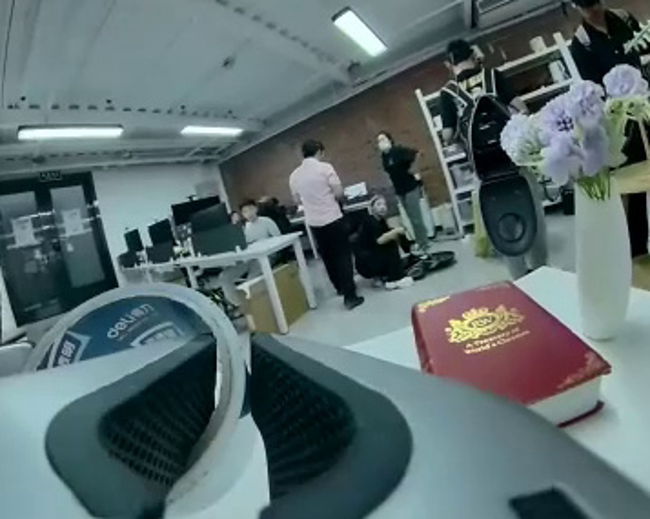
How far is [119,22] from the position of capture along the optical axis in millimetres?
1243

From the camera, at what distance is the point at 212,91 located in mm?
3080

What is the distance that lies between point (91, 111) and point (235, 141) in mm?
2732

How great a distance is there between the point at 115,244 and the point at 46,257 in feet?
3.866

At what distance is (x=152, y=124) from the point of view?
2.928m

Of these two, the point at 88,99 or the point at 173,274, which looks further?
the point at 173,274

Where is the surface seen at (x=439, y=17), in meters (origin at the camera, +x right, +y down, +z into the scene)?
(1.825, -3.080, 2.956)

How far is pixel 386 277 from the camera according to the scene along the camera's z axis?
9.295 feet

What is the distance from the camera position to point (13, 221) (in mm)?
2388

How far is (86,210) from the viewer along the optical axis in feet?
11.167

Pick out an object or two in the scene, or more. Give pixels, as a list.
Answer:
- roll (121, 330)

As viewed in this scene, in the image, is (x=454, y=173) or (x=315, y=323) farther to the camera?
(x=454, y=173)

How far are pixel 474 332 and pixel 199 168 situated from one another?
210.02 inches

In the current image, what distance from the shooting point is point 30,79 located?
1178 mm

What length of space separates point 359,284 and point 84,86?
3.701 metres

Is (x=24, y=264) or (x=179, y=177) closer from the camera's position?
(x=24, y=264)

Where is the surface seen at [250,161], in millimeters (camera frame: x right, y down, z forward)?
(-1443, -1972, 5175)

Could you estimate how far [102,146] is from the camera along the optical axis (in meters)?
2.896
